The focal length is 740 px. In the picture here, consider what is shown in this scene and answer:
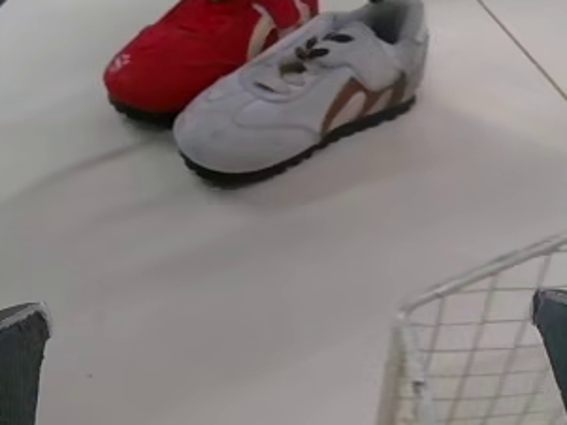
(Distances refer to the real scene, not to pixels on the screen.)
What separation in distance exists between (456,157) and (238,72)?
0.435ft

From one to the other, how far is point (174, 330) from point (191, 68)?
17.9 centimetres

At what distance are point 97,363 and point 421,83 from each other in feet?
0.923

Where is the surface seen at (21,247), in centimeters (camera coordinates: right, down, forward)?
(-13.6, 1.8, 37.0)

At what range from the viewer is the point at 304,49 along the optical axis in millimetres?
422

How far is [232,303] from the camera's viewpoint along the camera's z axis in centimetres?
34.1

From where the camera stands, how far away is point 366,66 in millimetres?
416

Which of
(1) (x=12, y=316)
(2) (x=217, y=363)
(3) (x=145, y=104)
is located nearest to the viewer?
(1) (x=12, y=316)

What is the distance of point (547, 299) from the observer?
10.3 cm

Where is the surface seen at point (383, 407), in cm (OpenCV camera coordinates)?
(3.3, 6.5, 24.0)

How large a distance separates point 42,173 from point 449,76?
264 mm

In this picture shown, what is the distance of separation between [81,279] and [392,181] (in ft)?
0.576

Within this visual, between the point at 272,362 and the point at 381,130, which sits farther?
the point at 381,130

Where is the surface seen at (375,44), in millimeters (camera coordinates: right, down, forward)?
(50, -92, 417)

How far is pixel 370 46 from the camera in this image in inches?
16.37

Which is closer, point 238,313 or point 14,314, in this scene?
point 14,314

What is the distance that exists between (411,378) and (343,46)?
26.8 cm

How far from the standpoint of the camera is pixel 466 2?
0.566 metres

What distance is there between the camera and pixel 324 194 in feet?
1.316

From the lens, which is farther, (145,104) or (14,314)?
(145,104)

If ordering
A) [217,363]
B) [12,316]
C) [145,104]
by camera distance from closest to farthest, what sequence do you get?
[12,316] < [217,363] < [145,104]

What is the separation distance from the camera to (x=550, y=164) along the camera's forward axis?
42.0cm

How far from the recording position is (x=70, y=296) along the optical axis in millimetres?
345
